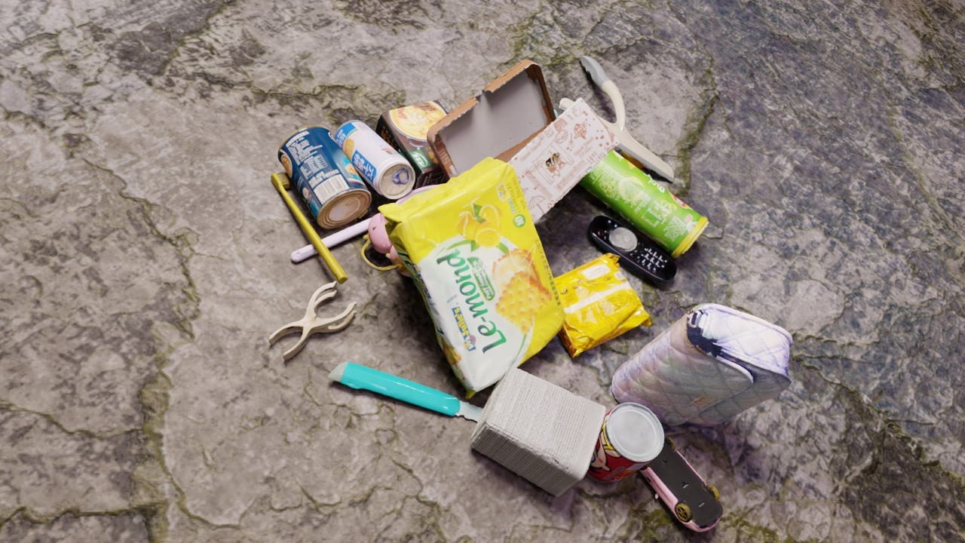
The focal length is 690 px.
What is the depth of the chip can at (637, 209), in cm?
98.7
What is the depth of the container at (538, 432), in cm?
75.0
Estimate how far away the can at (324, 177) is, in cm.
86.2
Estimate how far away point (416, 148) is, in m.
0.923
